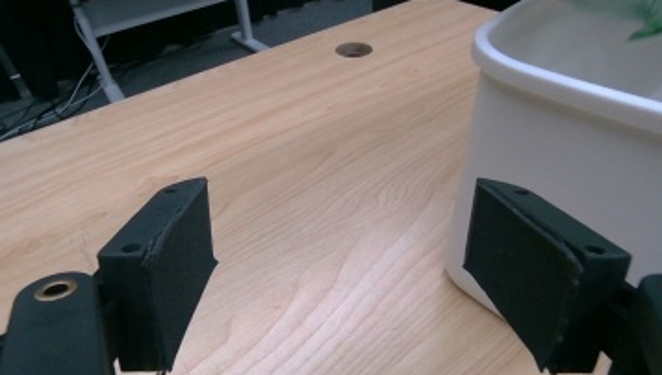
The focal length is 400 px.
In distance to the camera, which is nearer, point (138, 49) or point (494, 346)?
point (494, 346)

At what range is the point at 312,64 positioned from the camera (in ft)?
1.714

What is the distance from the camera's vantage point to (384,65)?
510 millimetres

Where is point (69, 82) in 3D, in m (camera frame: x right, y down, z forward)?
(-1.250, -0.502, 1.859)

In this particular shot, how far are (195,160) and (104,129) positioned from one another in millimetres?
130

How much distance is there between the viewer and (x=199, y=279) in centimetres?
9.4

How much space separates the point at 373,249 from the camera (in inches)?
11.37

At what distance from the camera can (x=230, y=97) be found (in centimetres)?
46.2

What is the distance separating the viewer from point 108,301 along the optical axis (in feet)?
0.230

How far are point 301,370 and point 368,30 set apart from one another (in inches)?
19.85

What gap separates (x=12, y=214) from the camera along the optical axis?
32.1cm

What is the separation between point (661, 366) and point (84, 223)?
353 millimetres

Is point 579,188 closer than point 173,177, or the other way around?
point 579,188

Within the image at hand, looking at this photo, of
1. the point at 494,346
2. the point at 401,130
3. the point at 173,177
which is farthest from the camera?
the point at 401,130

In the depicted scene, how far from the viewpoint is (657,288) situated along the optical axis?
6.9 centimetres

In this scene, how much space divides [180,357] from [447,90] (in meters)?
0.381

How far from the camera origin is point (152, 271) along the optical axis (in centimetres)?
7.0

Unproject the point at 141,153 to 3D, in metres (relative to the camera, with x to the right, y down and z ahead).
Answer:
(-0.184, -0.033, 0.382)

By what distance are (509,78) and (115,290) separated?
16.7cm

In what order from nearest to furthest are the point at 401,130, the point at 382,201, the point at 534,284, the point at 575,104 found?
the point at 534,284 → the point at 575,104 → the point at 382,201 → the point at 401,130

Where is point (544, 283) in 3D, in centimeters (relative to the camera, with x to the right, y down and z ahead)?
(4.2, 1.9, 8.1)

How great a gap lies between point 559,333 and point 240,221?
261 millimetres
